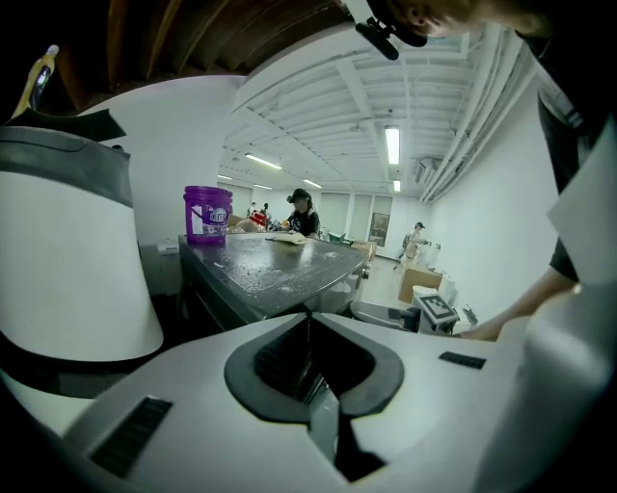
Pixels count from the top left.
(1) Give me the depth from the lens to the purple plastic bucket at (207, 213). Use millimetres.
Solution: About 382 mm.
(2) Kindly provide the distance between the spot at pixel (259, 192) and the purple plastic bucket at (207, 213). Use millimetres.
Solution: It comes to 5553 mm.
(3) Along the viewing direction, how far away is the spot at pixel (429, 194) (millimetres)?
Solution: The camera is 3480 mm from the spot at pixel (429, 194).
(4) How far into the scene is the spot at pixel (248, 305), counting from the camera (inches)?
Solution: Looks like 6.6 in.
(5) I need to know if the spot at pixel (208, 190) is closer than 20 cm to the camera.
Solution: no
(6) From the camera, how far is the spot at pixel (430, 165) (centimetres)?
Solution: 224.1 cm or so.
